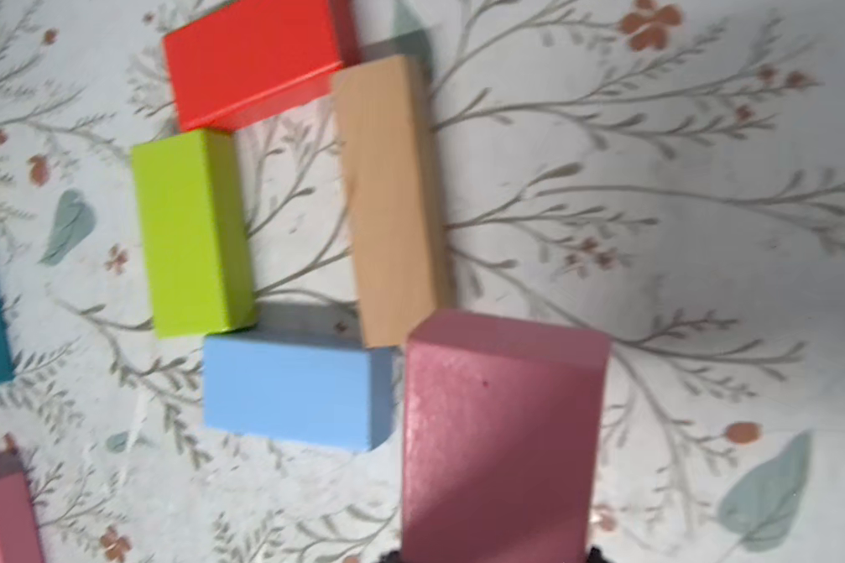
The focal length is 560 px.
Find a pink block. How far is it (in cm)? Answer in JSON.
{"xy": [503, 381], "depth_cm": 7.9}
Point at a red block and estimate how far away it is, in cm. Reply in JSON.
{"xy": [251, 59], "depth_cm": 16.8}
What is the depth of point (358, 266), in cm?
16.2
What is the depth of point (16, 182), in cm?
22.2
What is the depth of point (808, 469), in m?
0.14
